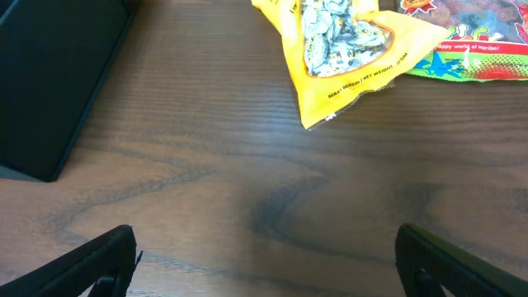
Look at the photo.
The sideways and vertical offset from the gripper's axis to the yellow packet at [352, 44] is 0.063 m right and 0.059 m up.
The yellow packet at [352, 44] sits 0.155 m from the gripper's fingertips.
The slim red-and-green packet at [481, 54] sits 0.222 m from the gripper's fingertips.
